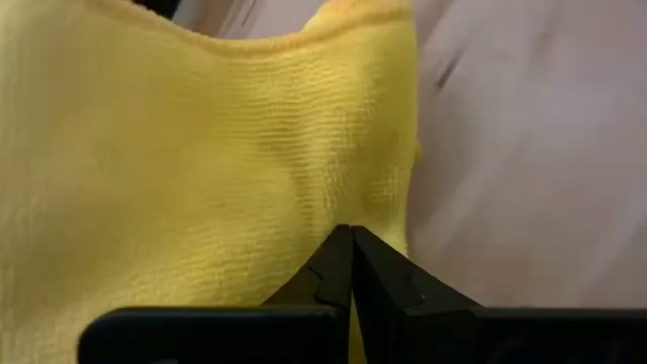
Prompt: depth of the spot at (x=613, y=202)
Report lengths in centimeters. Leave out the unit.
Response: 10.2

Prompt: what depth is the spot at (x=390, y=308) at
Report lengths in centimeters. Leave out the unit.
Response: 6.4

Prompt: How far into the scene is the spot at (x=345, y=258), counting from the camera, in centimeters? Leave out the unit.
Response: 7.8

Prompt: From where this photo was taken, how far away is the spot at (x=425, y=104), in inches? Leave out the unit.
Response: 4.5

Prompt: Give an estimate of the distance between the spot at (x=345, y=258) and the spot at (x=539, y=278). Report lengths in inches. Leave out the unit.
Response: 2.9

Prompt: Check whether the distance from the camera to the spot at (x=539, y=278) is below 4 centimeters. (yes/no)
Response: no

